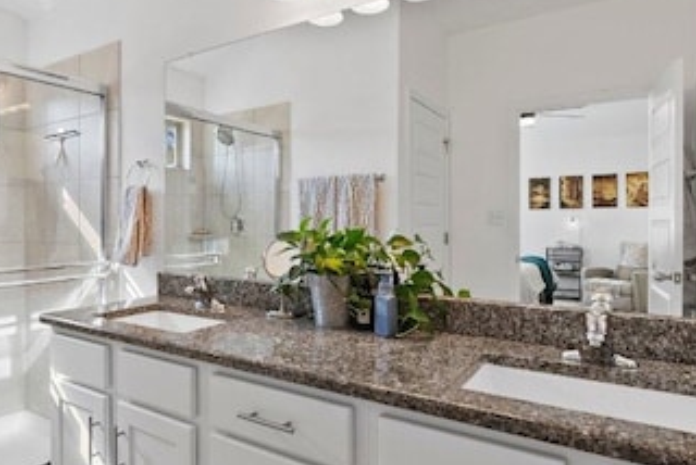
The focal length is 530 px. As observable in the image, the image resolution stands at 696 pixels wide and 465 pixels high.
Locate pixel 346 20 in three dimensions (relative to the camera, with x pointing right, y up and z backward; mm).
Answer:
(-25, 739, -1862)

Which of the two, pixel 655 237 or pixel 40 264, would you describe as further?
pixel 40 264

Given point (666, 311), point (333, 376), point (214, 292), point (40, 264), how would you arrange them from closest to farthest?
1. point (333, 376)
2. point (666, 311)
3. point (214, 292)
4. point (40, 264)

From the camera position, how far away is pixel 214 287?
2.13 metres

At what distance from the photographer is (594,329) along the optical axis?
1.37 metres

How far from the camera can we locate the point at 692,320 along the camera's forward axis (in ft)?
4.64

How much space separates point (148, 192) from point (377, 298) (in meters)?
1.30

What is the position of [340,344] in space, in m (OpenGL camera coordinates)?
(-0.04, -0.30, -1.46)

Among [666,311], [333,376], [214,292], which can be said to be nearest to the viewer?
[333,376]

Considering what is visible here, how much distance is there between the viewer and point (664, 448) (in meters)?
0.89

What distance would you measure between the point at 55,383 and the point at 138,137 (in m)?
1.17

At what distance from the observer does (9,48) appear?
2745 mm

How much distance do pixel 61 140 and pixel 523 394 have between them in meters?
2.40

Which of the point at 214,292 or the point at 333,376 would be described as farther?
the point at 214,292

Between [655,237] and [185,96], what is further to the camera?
[185,96]

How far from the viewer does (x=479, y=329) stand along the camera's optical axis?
5.30 ft

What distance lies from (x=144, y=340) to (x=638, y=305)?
1296 mm

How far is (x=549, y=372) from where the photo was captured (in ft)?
4.42

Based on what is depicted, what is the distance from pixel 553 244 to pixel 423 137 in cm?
48

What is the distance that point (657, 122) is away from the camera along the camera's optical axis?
1457mm

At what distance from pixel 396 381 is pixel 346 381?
10 cm

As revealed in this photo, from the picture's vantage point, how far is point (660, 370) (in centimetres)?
133

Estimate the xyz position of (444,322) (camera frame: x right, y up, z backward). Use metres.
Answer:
(0.26, -0.27, -1.66)
